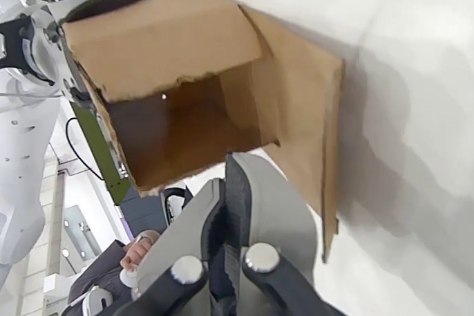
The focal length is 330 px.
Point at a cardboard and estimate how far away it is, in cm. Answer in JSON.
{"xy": [190, 75], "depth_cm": 13.5}
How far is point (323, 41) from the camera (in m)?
0.11
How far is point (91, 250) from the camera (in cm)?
593.1
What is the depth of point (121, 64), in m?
0.13
